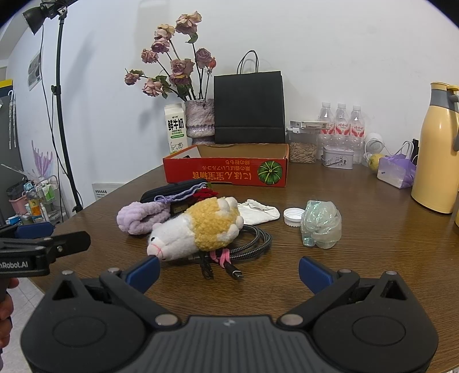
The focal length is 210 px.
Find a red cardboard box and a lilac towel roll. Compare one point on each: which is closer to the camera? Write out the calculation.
Red cardboard box: pixel (260, 165), depth ≈ 49.2 cm
Lilac towel roll: pixel (136, 218), depth ≈ 31.5 cm
Compare the depths: 31.5 < 49.2
Closer: lilac towel roll
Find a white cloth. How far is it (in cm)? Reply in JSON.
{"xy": [254, 213], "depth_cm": 36.9}
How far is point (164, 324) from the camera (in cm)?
5.3
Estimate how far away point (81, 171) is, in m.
1.242
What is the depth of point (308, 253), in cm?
27.4
